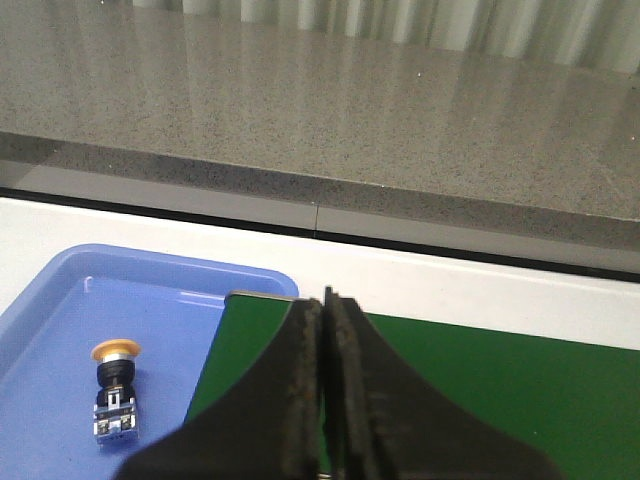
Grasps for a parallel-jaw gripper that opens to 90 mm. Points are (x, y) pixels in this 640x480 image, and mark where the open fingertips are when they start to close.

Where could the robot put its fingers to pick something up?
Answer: [[82, 410], [150, 394]]

